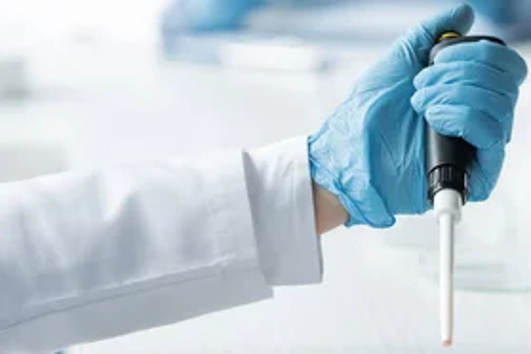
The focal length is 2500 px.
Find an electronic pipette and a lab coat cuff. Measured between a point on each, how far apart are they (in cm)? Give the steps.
Electronic pipette: at (450, 189), depth ≈ 194.3 cm
Lab coat cuff: at (284, 214), depth ≈ 204.4 cm
Difference in the image plane ≈ 13.9 cm
Depth difference = 204.4 - 194.3 = 10.1 cm
Straight-line distance = sqrt(difference in the image plane^2 + depth difference^2) = sqrt(13.9^2 + 10.1^2) = 17.2 cm
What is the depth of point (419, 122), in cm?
202.0
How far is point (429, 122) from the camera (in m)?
1.992
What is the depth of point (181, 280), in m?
2.026
